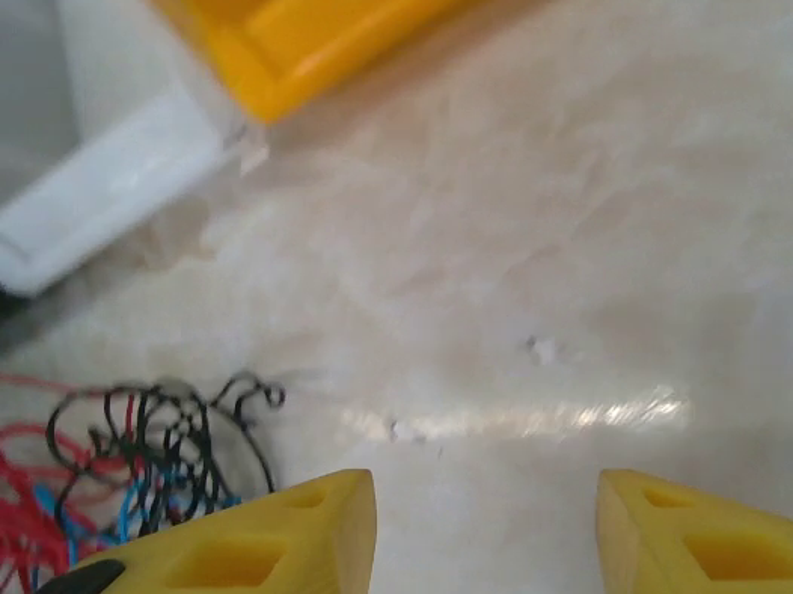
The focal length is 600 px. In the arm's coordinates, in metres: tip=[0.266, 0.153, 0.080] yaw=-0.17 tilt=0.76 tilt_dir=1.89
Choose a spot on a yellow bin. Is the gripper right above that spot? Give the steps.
Yellow bin: pixel (347, 12)
Going straight down, the gripper lands at: (595, 456)
Error right in the image: about -0.058 m
Error up in the image: about 0.126 m
Image right, in the arm's axes = (cos(yaw), sin(yaw)) = (cos(-0.17), sin(-0.17)) = (0.986, -0.169)
Image up, in the arm's axes = (-sin(yaw), cos(yaw)) = (0.169, 0.986)
Move = error right * image right + error up * image up = -0.058 * (0.986, -0.169) + 0.126 * (0.169, 0.986) = (-0.036, 0.134) m
New position = tip + move = (0.266, 0.153) + (-0.036, 0.134) = (0.230, 0.287) m
Length of the move = sqrt((-0.036)^2 + 0.134^2) = 0.139 m
Lined up (within 0.02 m)? 0.139 >= 0.02, so no
